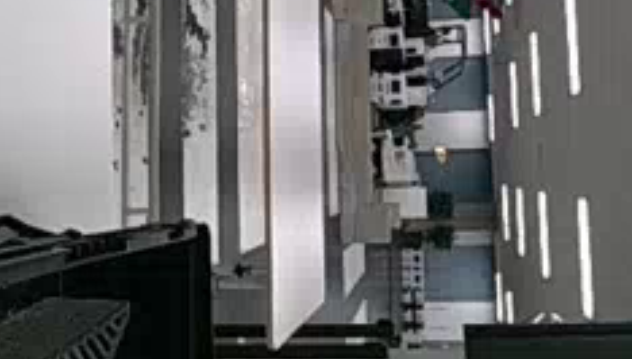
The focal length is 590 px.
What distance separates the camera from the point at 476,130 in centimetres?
984.6

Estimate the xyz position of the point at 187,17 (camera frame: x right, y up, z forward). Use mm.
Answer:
(-577, 736, 2626)

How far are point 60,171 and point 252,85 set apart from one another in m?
3.051

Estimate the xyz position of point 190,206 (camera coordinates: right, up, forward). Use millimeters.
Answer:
(-555, -114, 2666)

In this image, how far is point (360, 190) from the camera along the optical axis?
6.969 m

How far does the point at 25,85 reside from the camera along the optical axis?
0.522m

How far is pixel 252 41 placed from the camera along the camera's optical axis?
3575 mm

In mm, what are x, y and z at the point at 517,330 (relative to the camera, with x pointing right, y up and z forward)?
(552, -411, 1618)

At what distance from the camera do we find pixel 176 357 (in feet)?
1.767

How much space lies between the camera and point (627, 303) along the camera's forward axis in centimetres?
491.0

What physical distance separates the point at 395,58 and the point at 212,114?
614.9cm

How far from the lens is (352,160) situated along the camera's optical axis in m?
6.892

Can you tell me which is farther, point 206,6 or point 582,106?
point 582,106

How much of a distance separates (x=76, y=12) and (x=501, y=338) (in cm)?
140.3

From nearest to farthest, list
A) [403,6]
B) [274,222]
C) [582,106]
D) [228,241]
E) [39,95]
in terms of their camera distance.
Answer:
[39,95] < [274,222] < [228,241] < [582,106] < [403,6]

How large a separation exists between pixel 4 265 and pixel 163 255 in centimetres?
23.9

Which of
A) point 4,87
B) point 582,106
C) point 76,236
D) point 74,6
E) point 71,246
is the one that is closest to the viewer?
point 71,246

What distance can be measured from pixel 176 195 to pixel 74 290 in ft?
6.532

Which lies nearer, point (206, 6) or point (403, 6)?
point (206, 6)

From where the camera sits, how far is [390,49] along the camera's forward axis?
8583 millimetres

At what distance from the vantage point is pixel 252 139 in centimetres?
355.6

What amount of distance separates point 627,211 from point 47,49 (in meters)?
5.127

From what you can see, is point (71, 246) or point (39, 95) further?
point (39, 95)
